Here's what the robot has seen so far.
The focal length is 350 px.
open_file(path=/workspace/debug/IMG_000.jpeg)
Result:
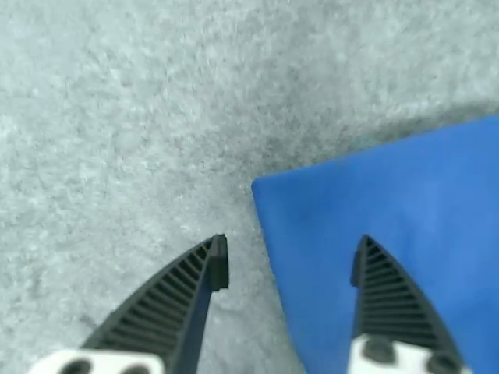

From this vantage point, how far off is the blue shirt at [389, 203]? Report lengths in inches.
8.1 inches
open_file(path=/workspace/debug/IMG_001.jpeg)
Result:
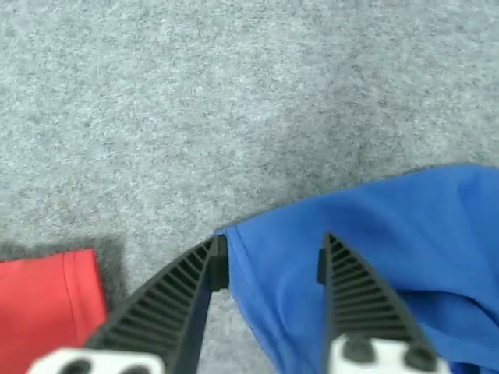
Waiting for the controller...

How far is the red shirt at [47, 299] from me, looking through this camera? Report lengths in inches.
7.5 inches
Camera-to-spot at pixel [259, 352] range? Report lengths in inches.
8.5 inches
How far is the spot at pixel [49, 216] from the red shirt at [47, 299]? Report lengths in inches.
2.5 inches
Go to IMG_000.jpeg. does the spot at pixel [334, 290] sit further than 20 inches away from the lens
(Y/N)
N
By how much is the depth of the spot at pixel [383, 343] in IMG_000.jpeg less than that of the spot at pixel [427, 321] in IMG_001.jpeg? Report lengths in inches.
4.6 inches
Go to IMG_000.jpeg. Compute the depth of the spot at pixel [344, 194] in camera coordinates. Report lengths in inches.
8.1 inches
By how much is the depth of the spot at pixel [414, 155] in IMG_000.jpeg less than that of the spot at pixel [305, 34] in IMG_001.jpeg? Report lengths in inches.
1.6 inches
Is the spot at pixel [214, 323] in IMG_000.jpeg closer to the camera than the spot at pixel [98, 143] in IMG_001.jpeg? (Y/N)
Y
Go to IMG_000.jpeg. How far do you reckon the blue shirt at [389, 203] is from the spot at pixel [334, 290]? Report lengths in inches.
2.4 inches
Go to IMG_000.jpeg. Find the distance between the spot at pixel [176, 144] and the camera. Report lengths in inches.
8.6 inches
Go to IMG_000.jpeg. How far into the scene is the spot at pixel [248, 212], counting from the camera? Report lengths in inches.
8.4 inches
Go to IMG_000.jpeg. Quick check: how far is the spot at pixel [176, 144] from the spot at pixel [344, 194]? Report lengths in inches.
4.2 inches
